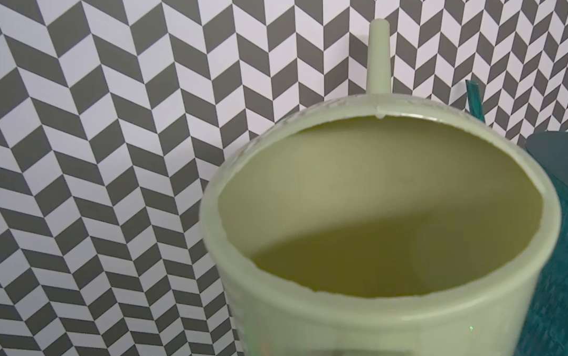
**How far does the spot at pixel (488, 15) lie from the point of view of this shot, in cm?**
33.7 cm

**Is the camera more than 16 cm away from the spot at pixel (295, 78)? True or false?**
true

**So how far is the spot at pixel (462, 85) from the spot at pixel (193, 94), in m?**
0.280 m

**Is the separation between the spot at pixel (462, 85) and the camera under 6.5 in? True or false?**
false

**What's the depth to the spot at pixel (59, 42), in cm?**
28.7 cm

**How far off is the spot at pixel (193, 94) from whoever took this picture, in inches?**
12.7 in

